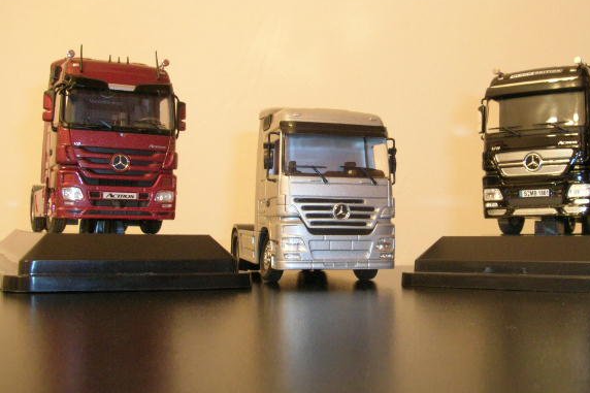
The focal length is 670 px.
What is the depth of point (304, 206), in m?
0.344
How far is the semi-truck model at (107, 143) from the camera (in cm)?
38.1
